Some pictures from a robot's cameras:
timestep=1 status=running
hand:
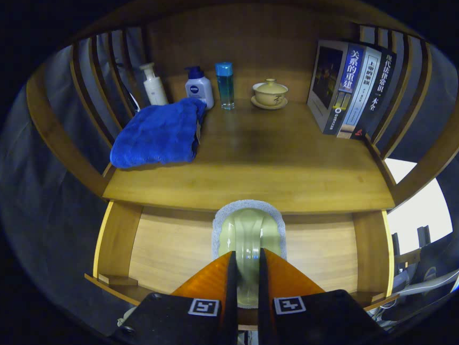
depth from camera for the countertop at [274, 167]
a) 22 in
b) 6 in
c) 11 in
c

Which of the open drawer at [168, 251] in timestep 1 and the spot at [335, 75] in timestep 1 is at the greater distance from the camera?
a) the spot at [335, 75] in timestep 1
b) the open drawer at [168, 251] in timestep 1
b

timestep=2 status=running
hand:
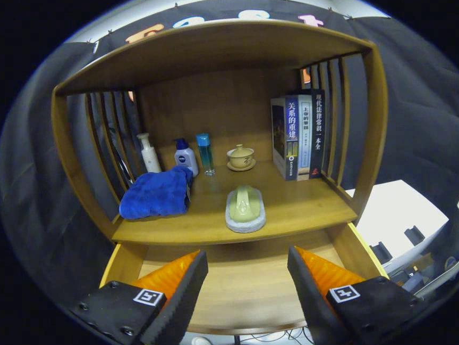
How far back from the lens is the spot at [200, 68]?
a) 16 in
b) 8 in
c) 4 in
a

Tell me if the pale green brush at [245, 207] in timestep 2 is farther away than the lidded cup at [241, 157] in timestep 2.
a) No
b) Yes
a

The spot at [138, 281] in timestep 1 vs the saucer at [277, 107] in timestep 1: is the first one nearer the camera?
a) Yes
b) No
a

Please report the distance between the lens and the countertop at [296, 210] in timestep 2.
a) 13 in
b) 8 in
a

